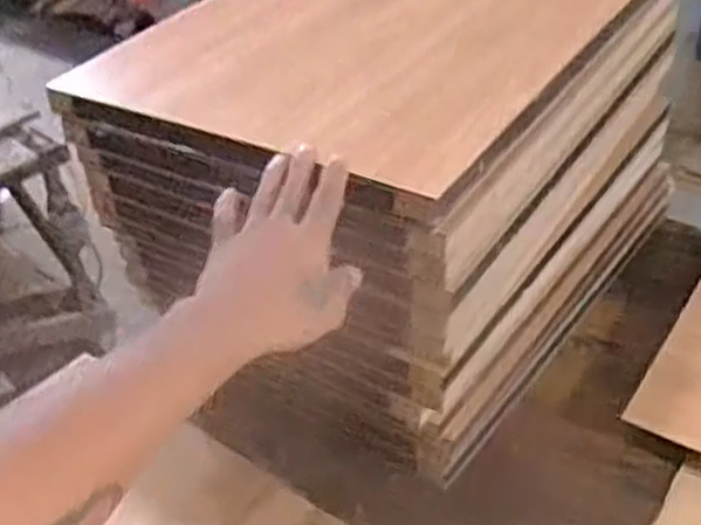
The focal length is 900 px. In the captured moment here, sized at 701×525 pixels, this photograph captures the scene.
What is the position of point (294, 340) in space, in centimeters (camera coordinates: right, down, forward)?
(-3.2, 4.4, 50.7)

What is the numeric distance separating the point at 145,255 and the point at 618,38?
19.48 inches

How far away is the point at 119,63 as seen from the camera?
76.9cm

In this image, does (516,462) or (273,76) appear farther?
(516,462)

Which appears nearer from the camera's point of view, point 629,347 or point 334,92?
point 334,92

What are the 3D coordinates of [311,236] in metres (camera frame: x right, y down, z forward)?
(-0.023, -0.016, 0.548)

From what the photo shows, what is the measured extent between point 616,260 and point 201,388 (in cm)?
73.7

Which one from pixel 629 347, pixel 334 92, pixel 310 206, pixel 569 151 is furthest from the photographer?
pixel 629 347

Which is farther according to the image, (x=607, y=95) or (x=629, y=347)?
(x=629, y=347)

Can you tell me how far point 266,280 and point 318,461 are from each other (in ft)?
1.245

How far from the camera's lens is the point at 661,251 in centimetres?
114.3

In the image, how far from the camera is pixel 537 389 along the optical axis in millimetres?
936

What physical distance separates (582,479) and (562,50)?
394mm

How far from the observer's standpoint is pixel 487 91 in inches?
27.90

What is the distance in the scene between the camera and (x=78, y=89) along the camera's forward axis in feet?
2.429

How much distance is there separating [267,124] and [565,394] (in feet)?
1.478

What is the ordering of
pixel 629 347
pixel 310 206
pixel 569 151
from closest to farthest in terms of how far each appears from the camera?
pixel 310 206 < pixel 569 151 < pixel 629 347

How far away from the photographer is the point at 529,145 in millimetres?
709

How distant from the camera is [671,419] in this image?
87.1 cm

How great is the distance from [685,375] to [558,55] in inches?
14.26

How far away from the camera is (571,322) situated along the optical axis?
1.009 meters

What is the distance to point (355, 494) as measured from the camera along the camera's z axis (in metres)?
0.837

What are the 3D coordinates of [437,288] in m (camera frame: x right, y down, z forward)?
(0.063, 0.019, 0.649)
